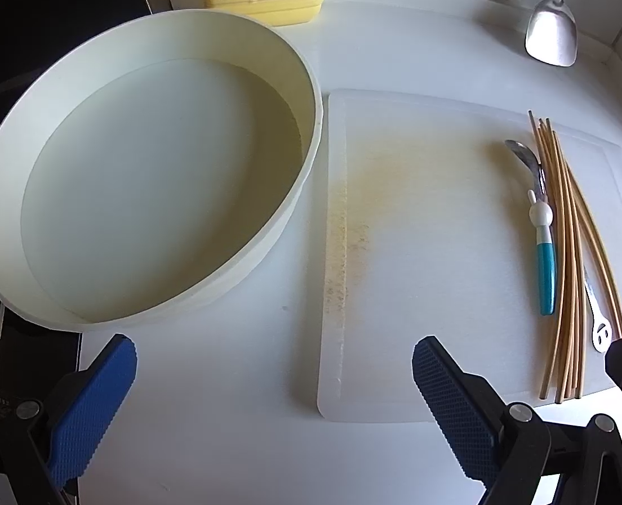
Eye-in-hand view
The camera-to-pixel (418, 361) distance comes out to 0.110 meters.
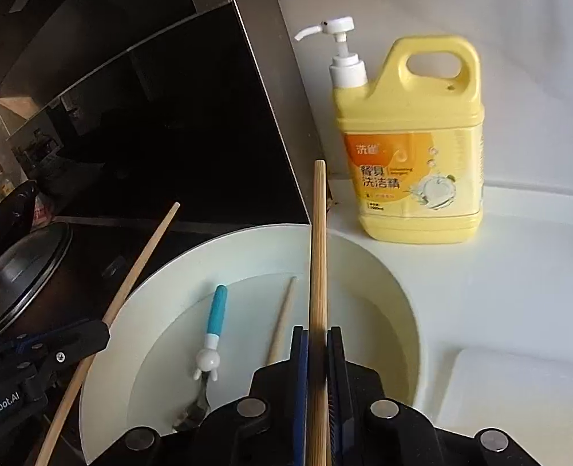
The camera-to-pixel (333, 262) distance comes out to 0.322 meters.
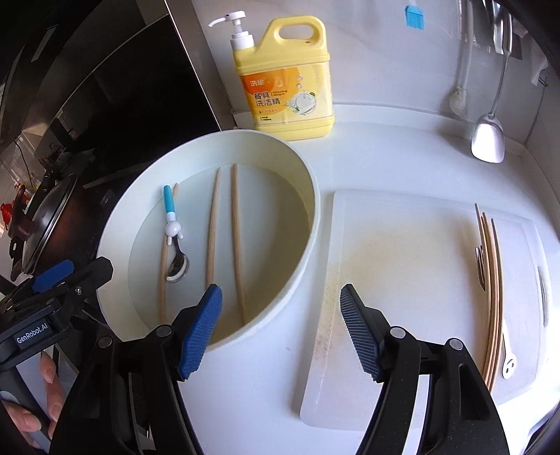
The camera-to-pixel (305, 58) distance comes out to 0.214 meters.
